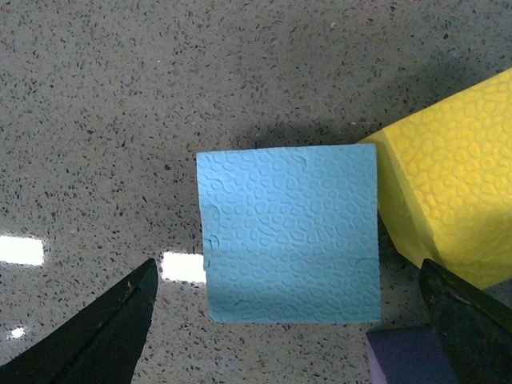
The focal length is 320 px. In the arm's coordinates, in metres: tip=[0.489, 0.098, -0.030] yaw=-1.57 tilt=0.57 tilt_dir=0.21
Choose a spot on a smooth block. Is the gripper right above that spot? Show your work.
Smooth block: at (289, 214)
Spot straight below the gripper: (281, 266)
Error right in the picture ≈ 0.002 m
Error up in the picture ≈ 0.017 m
Picture right, in the arm's axes = (cos(yaw), sin(yaw)) = (cos(-1.57), sin(-1.57)) = (0.001, -1.000)
Picture up, in the arm's axes = (-sin(yaw), cos(yaw)) = (1.000, 0.001)
Move = error right · picture right + error up · picture up = 0.002 · (0.001, -1.000) + 0.017 · (1.000, 0.001) = (0.017, -0.002) m
New position = tip + move = (0.489, 0.098) + (0.017, -0.002) = (0.506, 0.096) m
Length of the move = √(0.017² + (-0.002)²) = 0.017 m
Lined up (within 0.02 m)? 0.017 < 0.02, so yes
